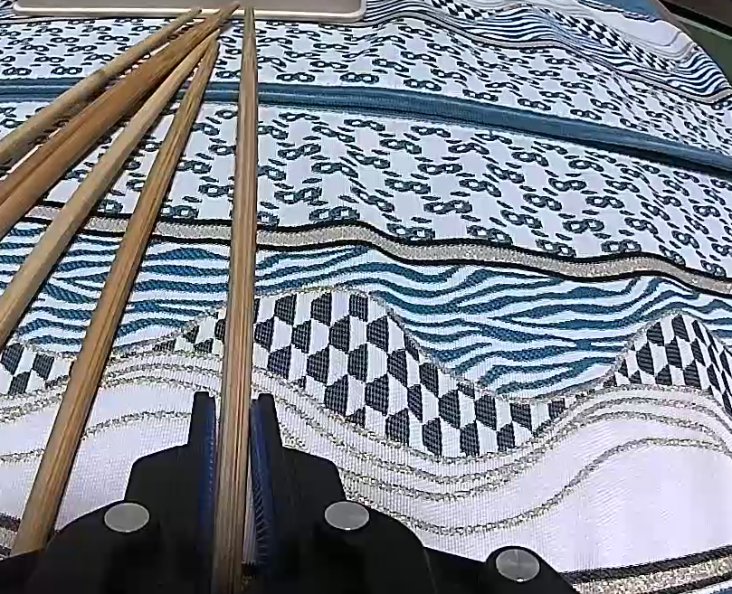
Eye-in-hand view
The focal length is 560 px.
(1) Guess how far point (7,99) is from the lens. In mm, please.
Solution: 186 mm
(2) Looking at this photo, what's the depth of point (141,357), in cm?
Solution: 13.2 cm
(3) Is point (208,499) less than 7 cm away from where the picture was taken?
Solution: no
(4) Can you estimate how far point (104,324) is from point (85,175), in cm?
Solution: 6.2 cm
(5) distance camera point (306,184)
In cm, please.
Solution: 17.6 cm
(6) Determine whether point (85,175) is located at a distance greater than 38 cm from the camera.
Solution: no
